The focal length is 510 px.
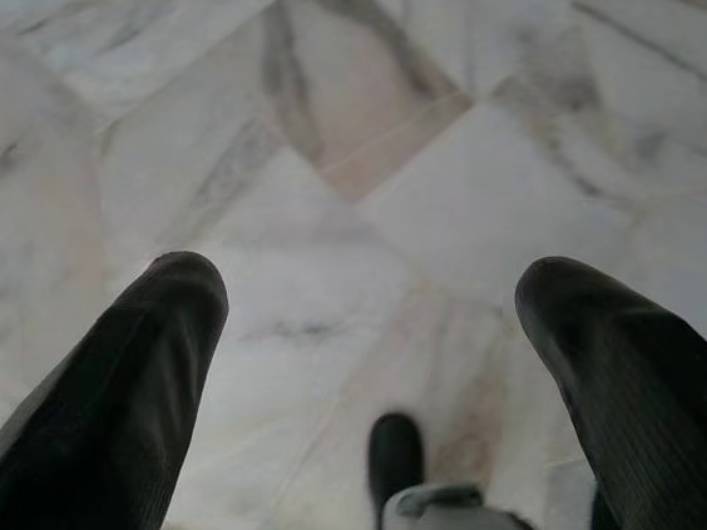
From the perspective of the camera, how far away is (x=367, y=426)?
24.93 inches

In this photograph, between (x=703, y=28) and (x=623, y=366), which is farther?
(x=703, y=28)

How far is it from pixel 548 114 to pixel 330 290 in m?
0.40

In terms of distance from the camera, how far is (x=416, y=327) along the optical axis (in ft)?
2.13

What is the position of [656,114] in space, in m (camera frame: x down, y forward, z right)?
(-0.232, 0.784, 0.466)

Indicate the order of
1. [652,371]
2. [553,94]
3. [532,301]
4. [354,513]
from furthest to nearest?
[553,94] → [354,513] → [532,301] → [652,371]

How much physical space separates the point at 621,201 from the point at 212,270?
2.405ft

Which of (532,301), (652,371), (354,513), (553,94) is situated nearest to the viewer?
(652,371)

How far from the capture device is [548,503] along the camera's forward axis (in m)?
0.63

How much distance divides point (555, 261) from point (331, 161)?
59.9 cm

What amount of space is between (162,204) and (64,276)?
0.511 ft

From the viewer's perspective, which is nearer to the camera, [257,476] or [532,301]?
[532,301]

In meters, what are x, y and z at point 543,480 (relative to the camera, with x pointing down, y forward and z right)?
(0.265, 0.629, 0.233)

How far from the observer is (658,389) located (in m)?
0.06

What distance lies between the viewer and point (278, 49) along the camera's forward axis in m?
0.71

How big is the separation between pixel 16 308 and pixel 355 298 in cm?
43.8

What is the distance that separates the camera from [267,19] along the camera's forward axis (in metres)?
0.71

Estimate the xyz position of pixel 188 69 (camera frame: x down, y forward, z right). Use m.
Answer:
(-0.273, 0.703, -0.230)

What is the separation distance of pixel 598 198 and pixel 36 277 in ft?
2.48

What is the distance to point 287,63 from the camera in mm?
702

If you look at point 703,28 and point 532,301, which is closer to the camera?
point 532,301

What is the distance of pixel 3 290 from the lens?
653mm

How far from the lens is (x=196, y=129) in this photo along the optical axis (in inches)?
27.01
